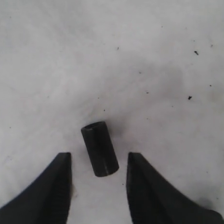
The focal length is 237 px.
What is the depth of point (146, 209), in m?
0.08
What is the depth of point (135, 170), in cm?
9.9
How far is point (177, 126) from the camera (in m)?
0.18
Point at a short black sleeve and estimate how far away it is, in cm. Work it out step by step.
Pixel: (100, 149)
Opposite edges: (92, 123), (108, 175)
Span in pixels = √((108 − 92)² + (175 − 123)²) = 54 px
Actual span ≈ 3.7 cm
Depth = focal length × actual span ÷ span in pixels = 237 × 3.7 ÷ 54 = 16.2 cm
